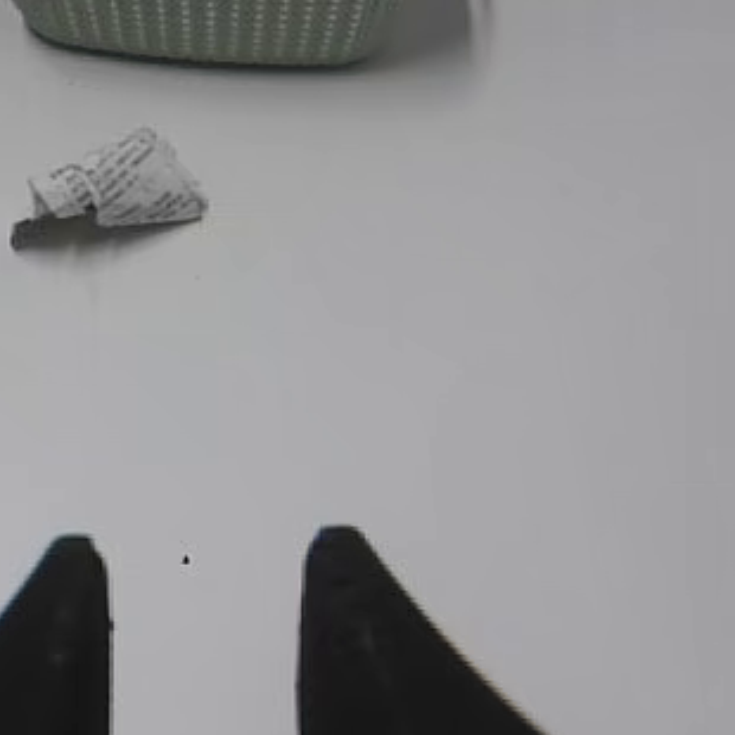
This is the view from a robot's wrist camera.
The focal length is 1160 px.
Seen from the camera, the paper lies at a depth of 439 mm.
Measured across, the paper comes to 30 mm.
